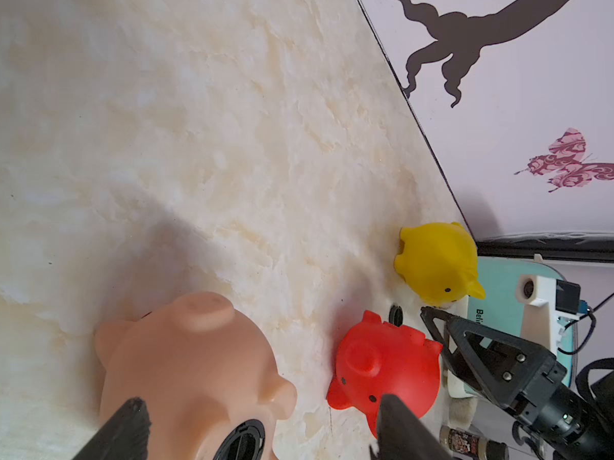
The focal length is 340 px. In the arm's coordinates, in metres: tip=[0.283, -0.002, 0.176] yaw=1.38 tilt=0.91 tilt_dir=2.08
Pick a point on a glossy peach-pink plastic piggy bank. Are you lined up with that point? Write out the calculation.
Glossy peach-pink plastic piggy bank: pixel (192, 358)
Where the gripper would land if lowered straight down: (72, 325)
Offset right in the image ≈ 0.031 m
Offset up in the image ≈ -0.006 m
Image right, in the arm's axes = (cos(yaw), sin(yaw)) = (cos(1.38), sin(1.38)) = (0.190, 0.982)
Image up, in the arm's axes = (-sin(yaw), cos(yaw)) = (-0.982, 0.190)
Move = offset right × image right + offset up × image up = 0.031 × (0.190, 0.982) + (-0.006) × (-0.982, 0.190) = (0.012, 0.029) m
Target = tip + move = (0.283, -0.002) + (0.012, 0.029) = (0.295, 0.027) m
Distance to move = √(0.012² + 0.029²) = 0.031 m
Lined up (within 0.02 m)? 0.031 ≥ 0.02, so no
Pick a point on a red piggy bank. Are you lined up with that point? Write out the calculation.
Red piggy bank: pixel (385, 356)
Where the gripper would land if lowered straight down: (72, 325)
Offset right in the image ≈ 0.286 m
Offset up in the image ≈ -0.062 m
Image right, in the arm's axes = (cos(yaw), sin(yaw)) = (cos(1.38), sin(1.38)) = (0.190, 0.982)
Image up, in the arm's axes = (-sin(yaw), cos(yaw)) = (-0.982, 0.190)
Move = offset right × image right + offset up × image up = 0.286 × (0.190, 0.982) + (-0.062) × (-0.982, 0.190) = (0.115, 0.269) m
Target = tip + move = (0.283, -0.002) + (0.115, 0.269) = (0.398, 0.267) m
Distance to move = √(0.115² + 0.269²) = 0.293 m
Lined up (within 0.02 m)? 0.293 ≥ 0.02, so no
